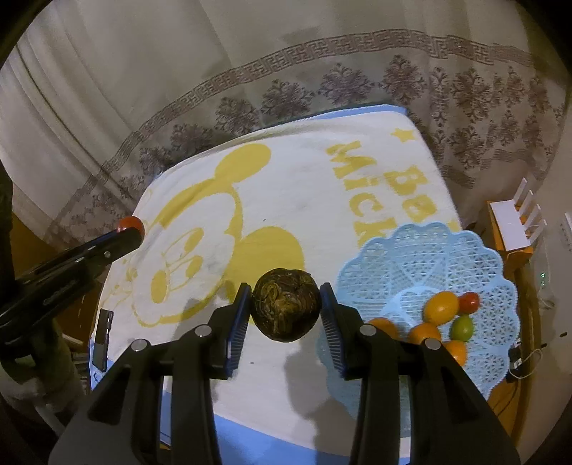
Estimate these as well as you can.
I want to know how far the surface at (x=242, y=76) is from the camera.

about 429mm

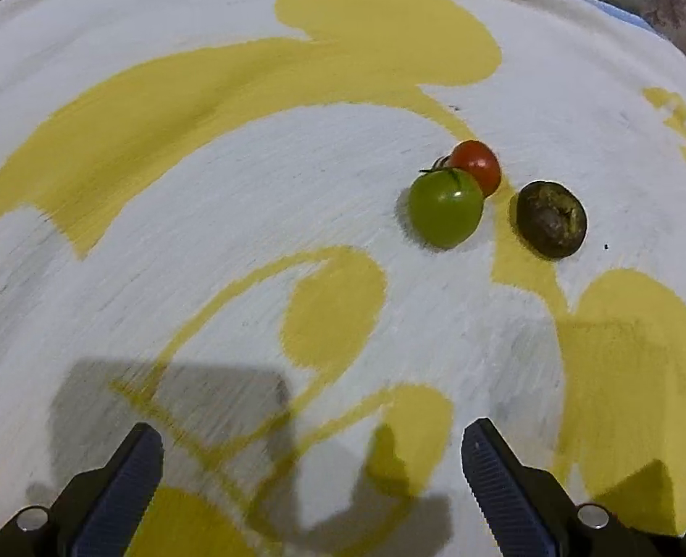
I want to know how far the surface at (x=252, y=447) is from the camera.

about 156mm

